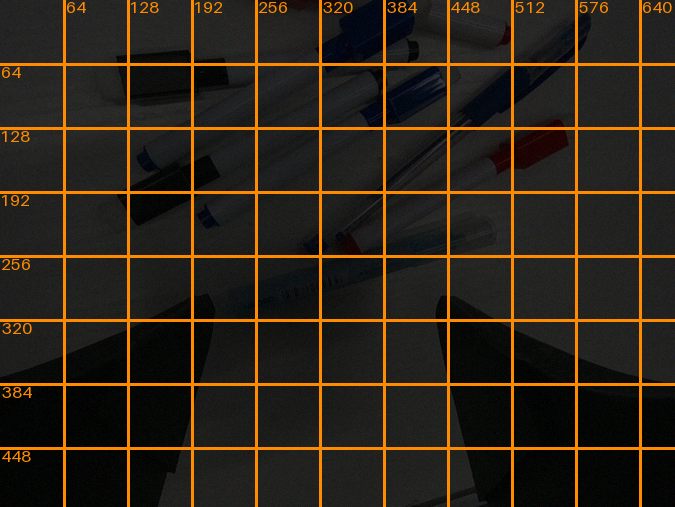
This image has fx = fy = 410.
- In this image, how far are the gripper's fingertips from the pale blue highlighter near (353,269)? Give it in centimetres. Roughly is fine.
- 2 cm.
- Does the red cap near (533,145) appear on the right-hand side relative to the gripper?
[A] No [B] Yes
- B
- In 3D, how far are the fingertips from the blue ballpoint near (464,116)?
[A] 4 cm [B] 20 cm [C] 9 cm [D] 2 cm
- C
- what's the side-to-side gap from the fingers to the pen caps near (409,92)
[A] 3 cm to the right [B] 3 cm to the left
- A
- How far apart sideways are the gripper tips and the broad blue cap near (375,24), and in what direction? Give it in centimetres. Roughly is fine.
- 2 cm to the right.
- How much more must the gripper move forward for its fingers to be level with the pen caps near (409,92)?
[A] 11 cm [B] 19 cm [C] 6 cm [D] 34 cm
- C
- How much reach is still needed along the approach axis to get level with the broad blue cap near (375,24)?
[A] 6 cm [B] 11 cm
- A
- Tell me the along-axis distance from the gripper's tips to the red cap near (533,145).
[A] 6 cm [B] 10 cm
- A
